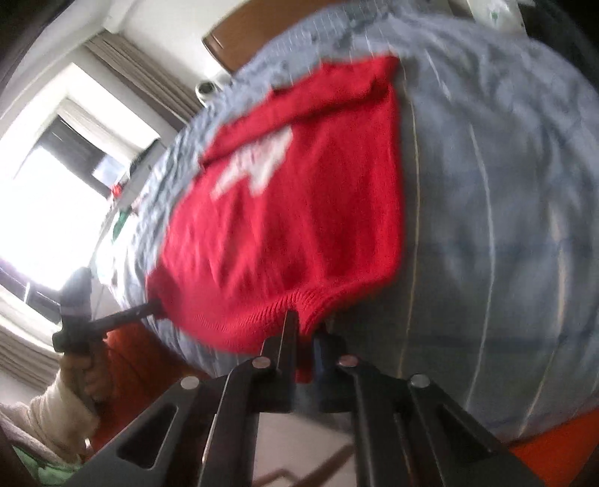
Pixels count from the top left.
What depth does the camera see the spot at pixel (474,132) at?
12.5 cm
How far back is the spot at pixel (176,84) relative to the spot at pixel (483,282), as seen by the camera?
135.0 cm
How far is the spot at pixel (474,132) to the spot at pixel (468,378)?
17.5 cm
Distance of the spot at pixel (118,149) from the lens?
166.2 cm
Depth of the spot at pixel (175,118) from the viewer?
163.0 cm
How far does the spot at pixel (468,378) lie from the point of view of this shot?
8.7 cm
From the viewpoint of this shot, is the spot at pixel (343,120) under 50 cm away?
yes
Calculate the distance from the spot at pixel (175,118) to the spot at pixel (343,120).
220.8 cm
